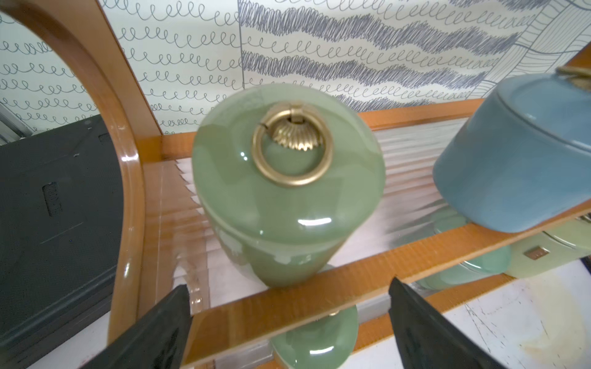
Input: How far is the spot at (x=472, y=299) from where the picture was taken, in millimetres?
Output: 261 mm.
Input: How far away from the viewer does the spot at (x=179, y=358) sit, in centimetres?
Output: 8.3 cm.
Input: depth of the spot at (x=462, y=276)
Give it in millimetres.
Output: 217 mm.
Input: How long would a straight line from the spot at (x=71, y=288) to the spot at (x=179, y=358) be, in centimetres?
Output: 18.2 cm.
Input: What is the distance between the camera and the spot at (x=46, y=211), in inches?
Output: 8.5 in.
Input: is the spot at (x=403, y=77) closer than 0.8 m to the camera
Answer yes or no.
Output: Yes.
